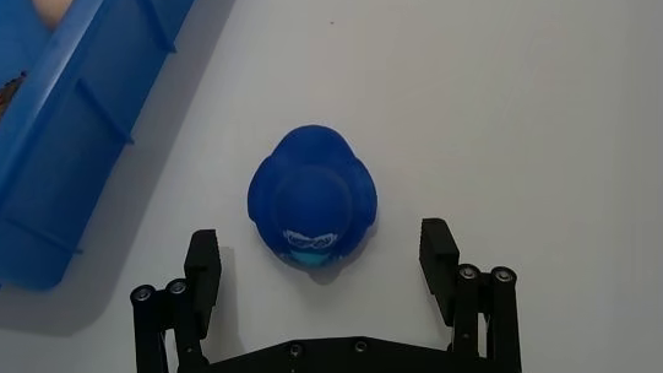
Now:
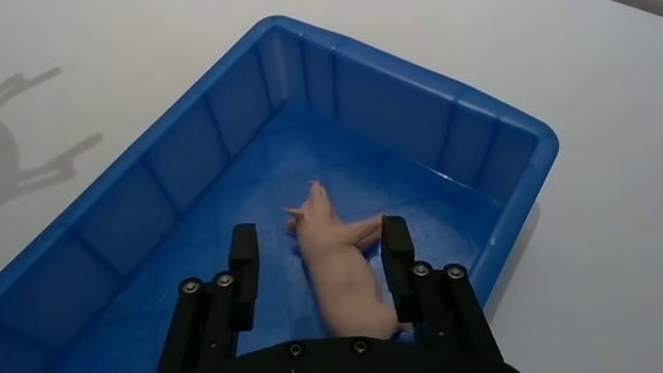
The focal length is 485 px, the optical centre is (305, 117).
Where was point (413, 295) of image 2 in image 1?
on the gripper
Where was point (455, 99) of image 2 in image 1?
out of view
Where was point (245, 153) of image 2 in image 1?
out of view
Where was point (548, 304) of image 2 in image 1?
out of view
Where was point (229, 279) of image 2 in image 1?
on the gripper
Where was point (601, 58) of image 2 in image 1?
out of view
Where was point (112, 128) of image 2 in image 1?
out of view
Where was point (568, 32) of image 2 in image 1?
out of view
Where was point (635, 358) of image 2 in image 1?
out of view
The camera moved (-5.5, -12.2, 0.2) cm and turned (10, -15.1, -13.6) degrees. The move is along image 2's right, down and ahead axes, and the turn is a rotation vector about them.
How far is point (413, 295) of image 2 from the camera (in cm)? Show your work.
Same point in image 1: it moves with the camera, so can't triangulate
Depth by eye: about 14.2 cm
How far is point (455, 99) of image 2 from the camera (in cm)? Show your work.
Same point in image 1: out of view, so can't triangulate
Depth by eye: about 24.6 cm
